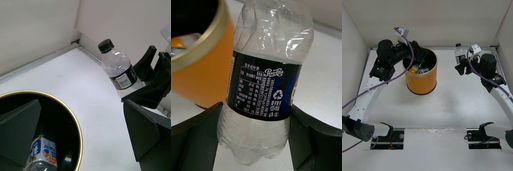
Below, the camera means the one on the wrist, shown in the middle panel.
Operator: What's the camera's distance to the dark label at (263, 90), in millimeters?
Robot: It's about 92 mm away.
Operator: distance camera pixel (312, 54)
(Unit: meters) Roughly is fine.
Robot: 0.47 m or so.
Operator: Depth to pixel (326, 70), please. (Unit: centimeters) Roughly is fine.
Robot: Close to 44 cm.
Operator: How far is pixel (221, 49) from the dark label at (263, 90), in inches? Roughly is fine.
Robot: Estimated: 8 in.
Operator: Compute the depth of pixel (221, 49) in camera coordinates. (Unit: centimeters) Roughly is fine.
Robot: Maybe 26 cm.
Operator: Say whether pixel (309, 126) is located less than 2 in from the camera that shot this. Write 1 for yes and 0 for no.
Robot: 0
